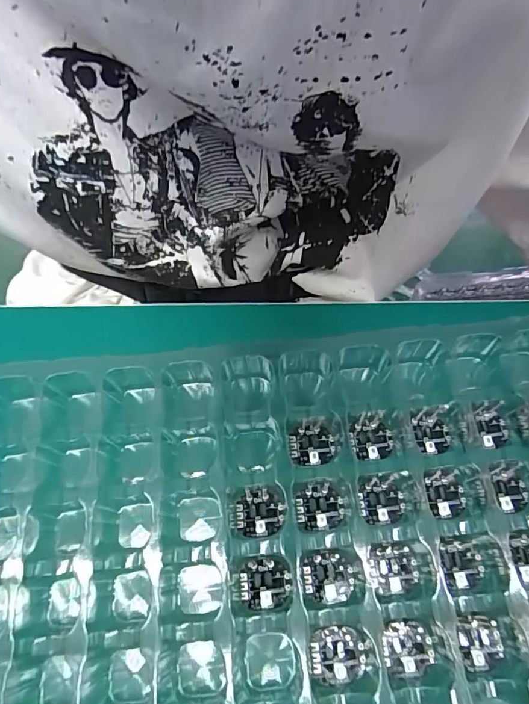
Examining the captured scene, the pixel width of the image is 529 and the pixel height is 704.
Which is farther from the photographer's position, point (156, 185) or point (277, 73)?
point (156, 185)

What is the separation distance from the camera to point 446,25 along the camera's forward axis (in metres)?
0.191

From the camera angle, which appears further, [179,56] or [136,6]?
[179,56]

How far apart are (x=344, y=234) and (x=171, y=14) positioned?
19.5 cm

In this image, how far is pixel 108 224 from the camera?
0.279 m

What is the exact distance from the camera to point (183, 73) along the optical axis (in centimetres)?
20.9

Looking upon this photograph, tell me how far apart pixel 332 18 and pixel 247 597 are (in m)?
0.262

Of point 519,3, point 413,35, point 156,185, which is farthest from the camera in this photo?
point 156,185

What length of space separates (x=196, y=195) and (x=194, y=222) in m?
0.018

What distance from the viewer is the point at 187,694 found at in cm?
18.7

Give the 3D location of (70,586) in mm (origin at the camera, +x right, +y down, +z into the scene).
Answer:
(-94, 114, 209)

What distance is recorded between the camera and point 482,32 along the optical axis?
18.7cm

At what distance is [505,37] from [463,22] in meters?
0.019

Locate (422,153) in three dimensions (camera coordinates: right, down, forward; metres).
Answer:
(0.092, -0.115, 0.256)

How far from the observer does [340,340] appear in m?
0.230

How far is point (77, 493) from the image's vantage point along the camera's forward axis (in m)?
0.227

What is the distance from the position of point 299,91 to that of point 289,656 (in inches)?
10.57

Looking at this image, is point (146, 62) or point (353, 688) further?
point (146, 62)

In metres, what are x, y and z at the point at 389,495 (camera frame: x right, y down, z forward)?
(0.064, 0.073, 0.216)

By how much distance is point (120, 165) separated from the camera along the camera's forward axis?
0.262 metres

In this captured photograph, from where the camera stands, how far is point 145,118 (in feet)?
0.863

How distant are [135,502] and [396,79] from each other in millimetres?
246

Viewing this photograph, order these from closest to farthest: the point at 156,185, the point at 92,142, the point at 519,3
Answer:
the point at 519,3, the point at 92,142, the point at 156,185
